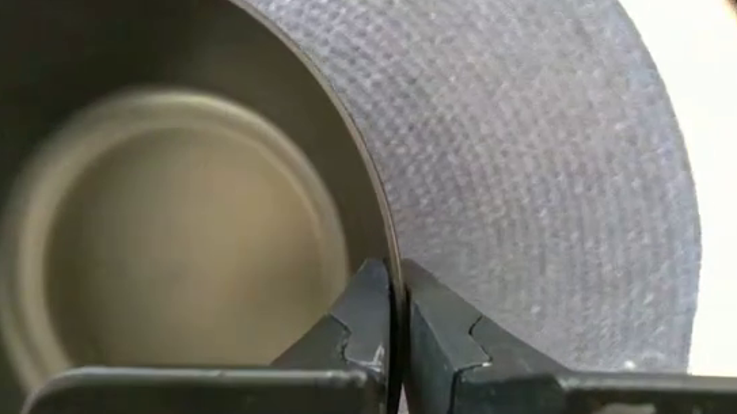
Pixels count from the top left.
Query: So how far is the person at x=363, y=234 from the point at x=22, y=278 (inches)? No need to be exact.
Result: no person in this image
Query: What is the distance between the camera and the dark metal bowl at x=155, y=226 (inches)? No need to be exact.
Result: 6
